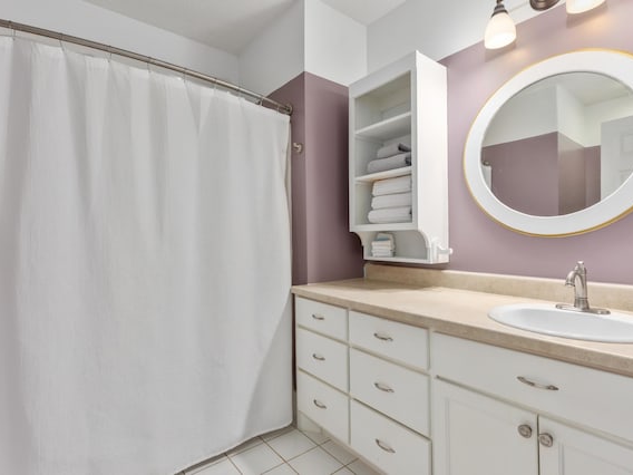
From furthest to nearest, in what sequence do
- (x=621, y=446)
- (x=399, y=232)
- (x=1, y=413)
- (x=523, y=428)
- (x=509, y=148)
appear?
(x=399, y=232)
(x=509, y=148)
(x=1, y=413)
(x=523, y=428)
(x=621, y=446)

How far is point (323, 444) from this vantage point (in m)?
1.66

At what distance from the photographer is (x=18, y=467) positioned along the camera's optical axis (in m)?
1.11

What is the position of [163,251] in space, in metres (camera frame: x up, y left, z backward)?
(-0.06, 0.70, -1.41)

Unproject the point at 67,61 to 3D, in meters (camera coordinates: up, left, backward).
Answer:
(0.68, 0.96, -1.20)

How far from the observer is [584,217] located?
1.21 meters

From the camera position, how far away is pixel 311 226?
185 centimetres

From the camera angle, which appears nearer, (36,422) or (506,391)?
(506,391)

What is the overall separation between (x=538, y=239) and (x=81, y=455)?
205cm

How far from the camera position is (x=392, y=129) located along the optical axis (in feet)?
5.78

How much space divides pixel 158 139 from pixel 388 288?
1354 mm

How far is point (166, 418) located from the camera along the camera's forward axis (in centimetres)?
140

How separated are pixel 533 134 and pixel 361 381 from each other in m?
1.33

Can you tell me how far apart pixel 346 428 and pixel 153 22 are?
2.57 meters

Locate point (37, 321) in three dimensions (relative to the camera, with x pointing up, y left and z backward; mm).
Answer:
(-307, 1019, -1137)

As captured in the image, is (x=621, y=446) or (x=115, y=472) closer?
(x=621, y=446)

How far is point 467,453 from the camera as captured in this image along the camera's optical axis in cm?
100

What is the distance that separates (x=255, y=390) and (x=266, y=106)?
172 cm

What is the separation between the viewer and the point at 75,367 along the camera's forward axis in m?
1.20

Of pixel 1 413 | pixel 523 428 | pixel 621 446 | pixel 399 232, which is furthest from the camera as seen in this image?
pixel 399 232

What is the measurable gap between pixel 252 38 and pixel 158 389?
2.22m

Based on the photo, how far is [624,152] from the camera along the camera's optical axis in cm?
114
